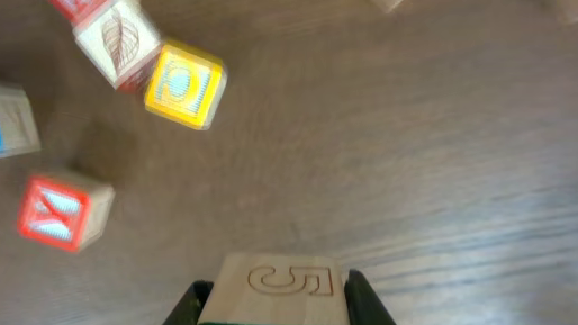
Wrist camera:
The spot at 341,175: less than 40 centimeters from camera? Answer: Yes
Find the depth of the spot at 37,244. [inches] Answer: About 8 inches
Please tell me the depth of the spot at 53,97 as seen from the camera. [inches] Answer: About 8 inches
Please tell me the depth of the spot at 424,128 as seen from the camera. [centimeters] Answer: About 22 centimeters
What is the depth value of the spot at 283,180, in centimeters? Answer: About 21 centimeters
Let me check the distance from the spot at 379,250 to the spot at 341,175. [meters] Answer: About 0.05 meters
